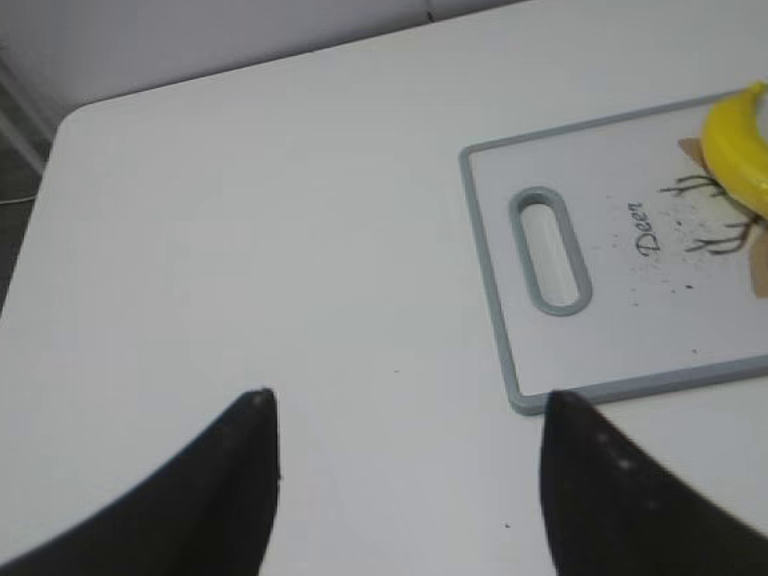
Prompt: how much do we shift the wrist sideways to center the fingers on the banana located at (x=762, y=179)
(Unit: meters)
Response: right: 0.224 m

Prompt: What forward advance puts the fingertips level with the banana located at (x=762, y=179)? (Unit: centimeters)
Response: 30.5 cm

